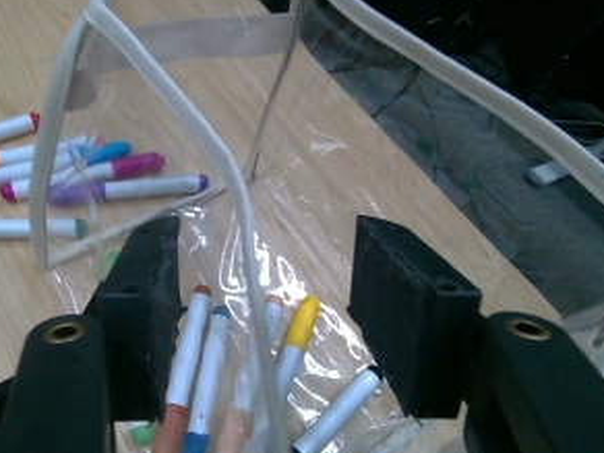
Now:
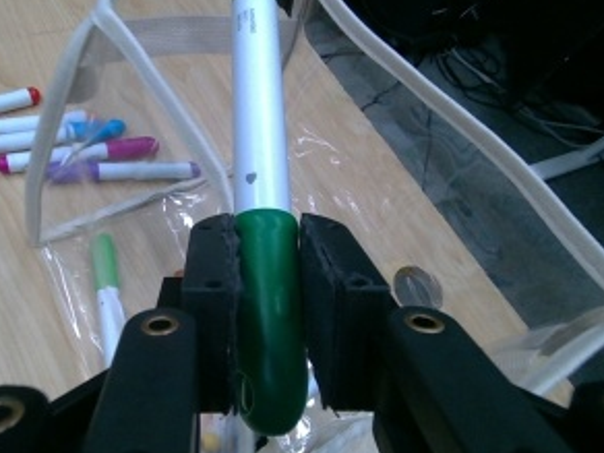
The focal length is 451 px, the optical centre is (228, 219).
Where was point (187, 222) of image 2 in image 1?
[198, 235]
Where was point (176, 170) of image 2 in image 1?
[183, 184]
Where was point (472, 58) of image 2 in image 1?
[471, 64]
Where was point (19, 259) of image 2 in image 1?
[28, 284]
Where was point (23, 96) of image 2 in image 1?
[25, 121]
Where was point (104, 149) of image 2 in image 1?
[109, 168]
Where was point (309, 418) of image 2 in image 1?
[344, 433]
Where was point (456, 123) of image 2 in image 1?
[474, 94]
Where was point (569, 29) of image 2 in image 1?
[566, 27]
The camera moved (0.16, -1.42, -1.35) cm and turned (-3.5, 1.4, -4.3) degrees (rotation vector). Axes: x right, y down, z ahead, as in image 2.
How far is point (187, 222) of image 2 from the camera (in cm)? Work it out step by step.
Match in image 1: (198, 235)
Lens distortion: small
Without the rotation = (198, 235) rotated by (3.5, -1.4, 4.3) degrees = (187, 205)
Shift in y = 205 - 222 = -17 px
Pixels from centre = 205 - 219 = -14 px
Depth = (focal length * move down - pixels from centre * move ahead) / shift = (451 * (-1.42) - (-14) * (-1.35)) / (-17) = (-640.42 - 18.9) / (-17) = -659.32 / (-17) = 38.8 cm
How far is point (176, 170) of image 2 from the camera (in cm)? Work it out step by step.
Match in image 1: (183, 184)
Lens distortion: small
Without the rotation = (183, 184) rotated by (3.5, -1.4, 4.3) degrees = (175, 152)
Shift in y = 152 - 170 = -18 px
Pixels from centre = 152 - 219 = -67 px
Depth = (focal length * move down - pixels from centre * move ahead) / shift = (451 * (-1.42) - (-67) * (-1.35)) / (-18) = (-640.42 - 90.45) / (-18) = -730.87 / (-18) = 40.6 cm
